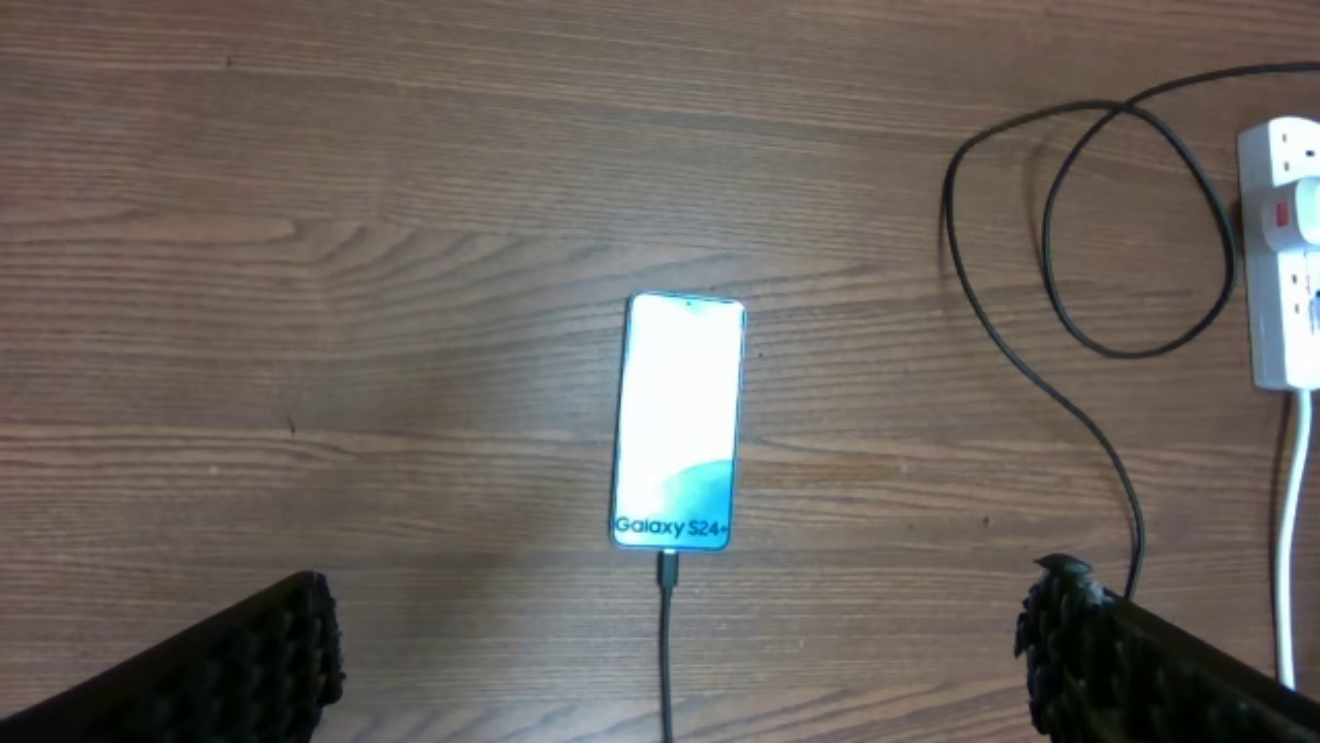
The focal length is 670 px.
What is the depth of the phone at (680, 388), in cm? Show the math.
Actual span ≈ 15.6 cm
Edge pixels: (669, 547), (687, 296)
Apparent span = √((687 − 669)² + (547 − 296)²) = 252 px
Depth = focal length × actual span ÷ apparent span = 670 × 15.6 ÷ 252 = 41.5 cm
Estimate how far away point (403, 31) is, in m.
0.408
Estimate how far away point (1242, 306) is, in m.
0.519
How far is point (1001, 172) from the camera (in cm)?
48.4
